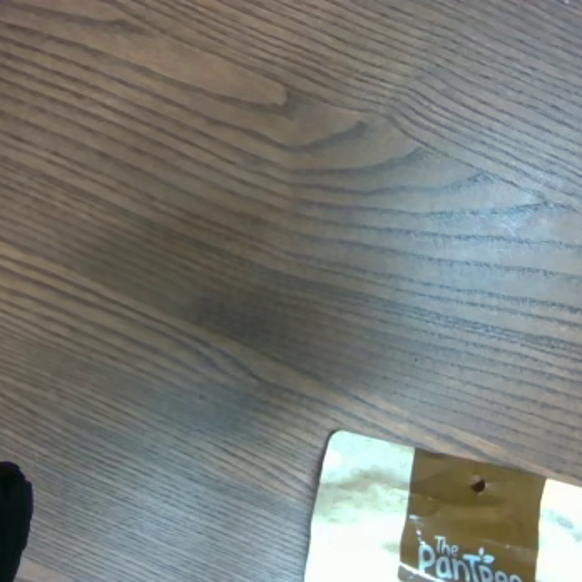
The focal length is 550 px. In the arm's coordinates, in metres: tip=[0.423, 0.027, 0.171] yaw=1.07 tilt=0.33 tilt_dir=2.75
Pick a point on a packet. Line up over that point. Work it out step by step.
Packet: pixel (437, 525)
Where the gripper would land: (319, 326)
Gap right in the image ≈ 0.064 m
Gap up in the image ≈ -0.104 m
Image right, in the arm's axes = (cos(yaw), sin(yaw)) = (cos(1.07), sin(1.07)) = (0.480, 0.877)
Image up, in the arm's axes = (-sin(yaw), cos(yaw)) = (-0.877, 0.480)
Move = gap right × image right + gap up × image up = 0.064 × (0.480, 0.877) + (-0.104) × (-0.877, 0.480) = (0.122, 0.006) m
Target = tip + move = (0.423, 0.027) + (0.122, 0.006) = (0.545, 0.033) m
Distance to move = √(0.122² + 0.006²) = 0.122 m
Already lined up (within 0.02 m)? 0.122 ≥ 0.02, so no
